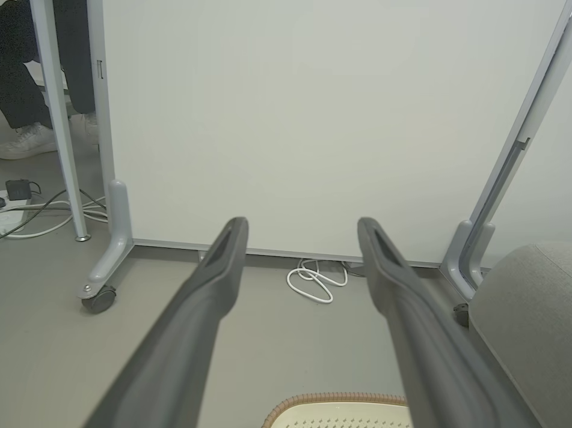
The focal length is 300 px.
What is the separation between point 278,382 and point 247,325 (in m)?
0.156

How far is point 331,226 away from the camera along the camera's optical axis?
817mm

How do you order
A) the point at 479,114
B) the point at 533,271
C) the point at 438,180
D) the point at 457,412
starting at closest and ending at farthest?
the point at 457,412 → the point at 533,271 → the point at 479,114 → the point at 438,180

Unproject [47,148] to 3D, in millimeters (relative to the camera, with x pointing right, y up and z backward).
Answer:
(-1137, 315, -1463)

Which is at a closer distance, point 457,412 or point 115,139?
point 457,412

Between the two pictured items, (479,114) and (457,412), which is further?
(479,114)

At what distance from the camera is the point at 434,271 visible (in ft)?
3.209

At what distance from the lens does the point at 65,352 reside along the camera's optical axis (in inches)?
23.59

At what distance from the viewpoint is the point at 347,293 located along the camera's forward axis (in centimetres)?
83.8

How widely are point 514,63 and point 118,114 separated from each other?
90.9 centimetres

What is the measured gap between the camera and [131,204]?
77.2 centimetres

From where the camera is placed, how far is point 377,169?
2.415ft

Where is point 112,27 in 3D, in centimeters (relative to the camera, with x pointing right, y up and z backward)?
(-34.0, 36.8, -58.2)

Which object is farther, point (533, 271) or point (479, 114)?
point (479, 114)

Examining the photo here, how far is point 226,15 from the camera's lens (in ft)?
1.881

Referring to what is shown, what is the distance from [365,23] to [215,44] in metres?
0.312

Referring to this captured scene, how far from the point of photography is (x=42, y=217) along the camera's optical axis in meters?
0.982

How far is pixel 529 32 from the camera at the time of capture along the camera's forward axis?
1.907 feet

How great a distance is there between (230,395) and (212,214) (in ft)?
1.366

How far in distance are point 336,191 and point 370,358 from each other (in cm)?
40.7

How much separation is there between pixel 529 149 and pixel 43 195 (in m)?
1.586

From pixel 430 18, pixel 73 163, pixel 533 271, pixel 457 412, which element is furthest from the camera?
pixel 73 163

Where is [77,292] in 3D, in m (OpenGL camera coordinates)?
(-0.443, -0.167, -0.661)
